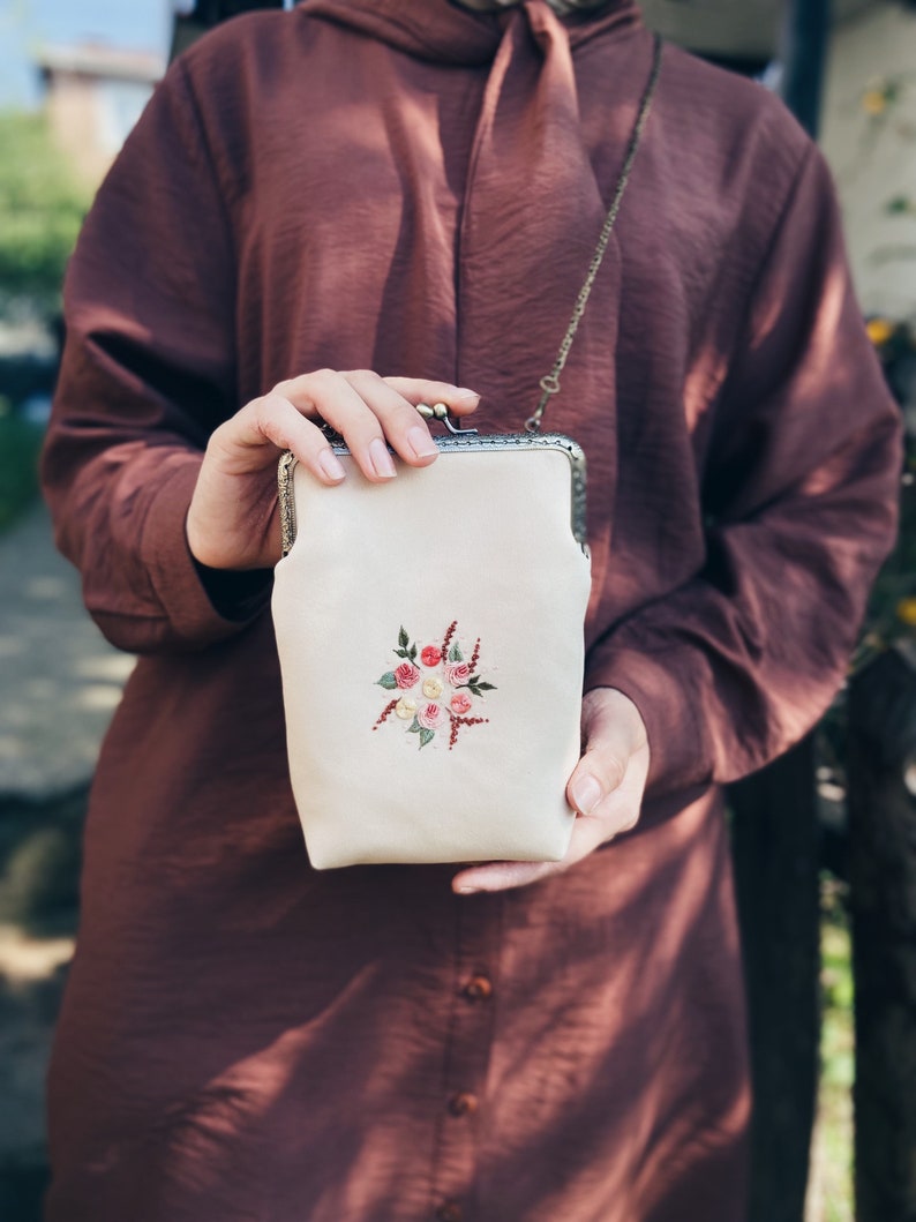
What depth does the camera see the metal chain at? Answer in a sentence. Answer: The distance between the camera and the metal chain comes out to 94.3 centimetres.
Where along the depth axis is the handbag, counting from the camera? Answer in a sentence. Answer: From the viewpoint of this photo, the handbag is 82.2 centimetres away.
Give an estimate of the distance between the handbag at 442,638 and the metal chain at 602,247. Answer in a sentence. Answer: The handbag at 442,638 and the metal chain at 602,247 sit about 26.2 centimetres from each other.
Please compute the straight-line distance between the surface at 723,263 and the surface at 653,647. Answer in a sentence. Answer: The surface at 723,263 and the surface at 653,647 are 23.6 centimetres apart.
